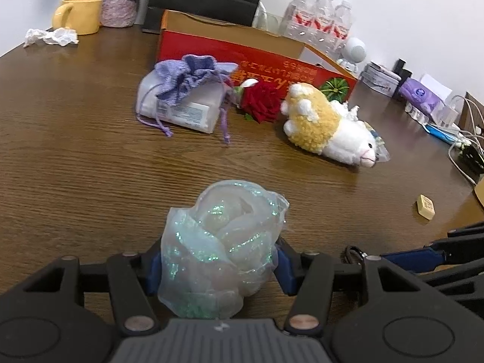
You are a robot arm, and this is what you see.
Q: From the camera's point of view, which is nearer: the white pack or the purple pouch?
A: The purple pouch.
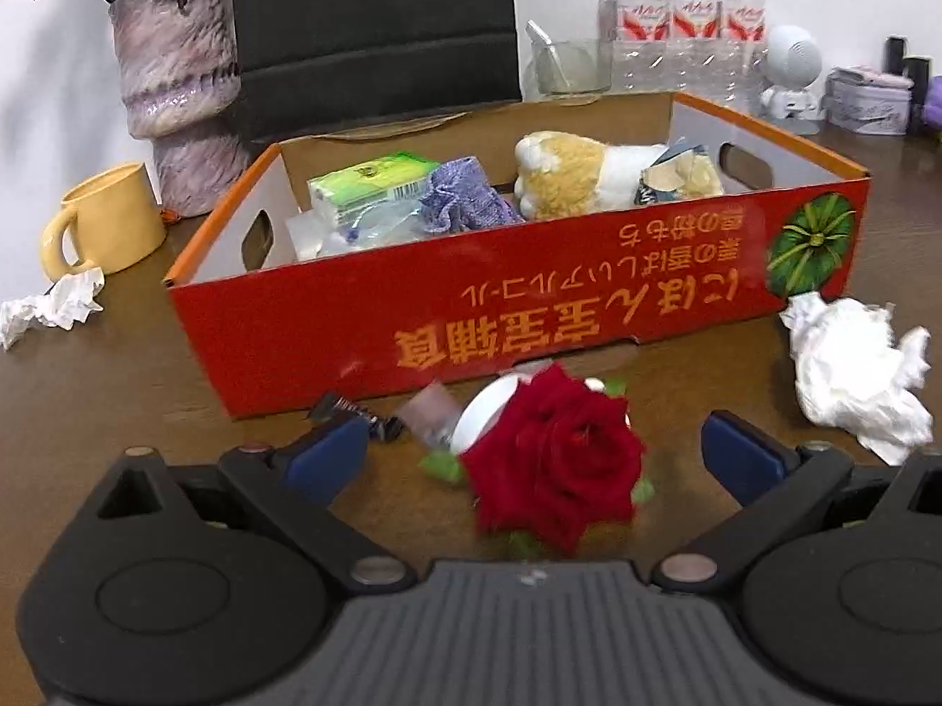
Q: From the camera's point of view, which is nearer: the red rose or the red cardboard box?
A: The red rose.
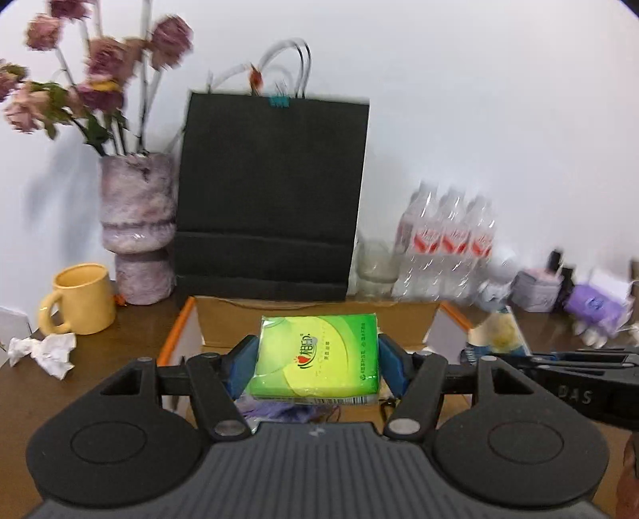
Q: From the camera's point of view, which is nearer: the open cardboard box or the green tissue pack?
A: The green tissue pack.
